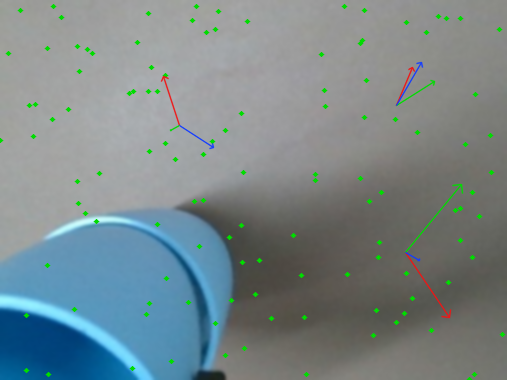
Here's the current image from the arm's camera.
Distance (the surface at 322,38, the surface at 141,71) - 95 mm
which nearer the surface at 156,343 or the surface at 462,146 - the surface at 156,343
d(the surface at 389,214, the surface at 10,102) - 213 mm
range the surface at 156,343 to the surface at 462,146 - 208 mm
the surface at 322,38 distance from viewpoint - 302 mm
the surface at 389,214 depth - 308 mm
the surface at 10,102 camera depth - 330 mm
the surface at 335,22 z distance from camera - 300 mm
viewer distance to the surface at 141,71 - 318 mm
